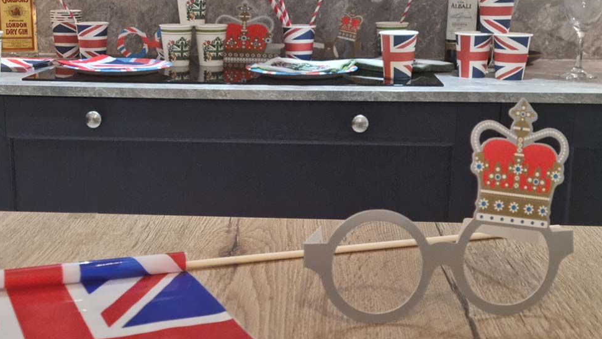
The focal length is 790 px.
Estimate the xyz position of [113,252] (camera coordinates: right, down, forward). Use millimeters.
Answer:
(-196, 87, 816)

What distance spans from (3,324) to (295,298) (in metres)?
0.26

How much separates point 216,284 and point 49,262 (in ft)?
0.58

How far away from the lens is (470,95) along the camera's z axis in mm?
1801

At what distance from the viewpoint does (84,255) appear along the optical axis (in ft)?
2.63

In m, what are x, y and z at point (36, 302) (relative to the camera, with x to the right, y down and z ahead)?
(-0.24, 0.12, 0.69)

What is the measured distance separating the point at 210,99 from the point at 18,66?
58cm

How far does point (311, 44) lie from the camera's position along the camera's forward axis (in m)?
2.15

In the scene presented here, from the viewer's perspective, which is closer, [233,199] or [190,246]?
[190,246]

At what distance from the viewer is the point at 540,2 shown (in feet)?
7.87

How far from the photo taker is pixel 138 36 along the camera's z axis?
94.2 inches

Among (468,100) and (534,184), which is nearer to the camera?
(534,184)

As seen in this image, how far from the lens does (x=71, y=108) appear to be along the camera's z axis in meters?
1.83

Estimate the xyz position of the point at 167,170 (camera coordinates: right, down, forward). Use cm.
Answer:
(-32, 0, 187)

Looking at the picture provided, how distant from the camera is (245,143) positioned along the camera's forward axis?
1853 millimetres

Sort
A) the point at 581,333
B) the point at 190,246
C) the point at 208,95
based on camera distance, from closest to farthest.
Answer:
the point at 581,333
the point at 190,246
the point at 208,95

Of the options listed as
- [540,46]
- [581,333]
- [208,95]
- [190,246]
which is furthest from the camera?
[540,46]

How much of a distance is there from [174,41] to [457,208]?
2.73ft

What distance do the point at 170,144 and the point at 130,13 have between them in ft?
2.37

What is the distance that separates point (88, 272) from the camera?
0.74 meters

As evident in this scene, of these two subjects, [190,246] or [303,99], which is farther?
[303,99]

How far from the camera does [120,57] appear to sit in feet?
7.00

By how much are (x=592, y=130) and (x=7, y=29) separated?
5.20ft
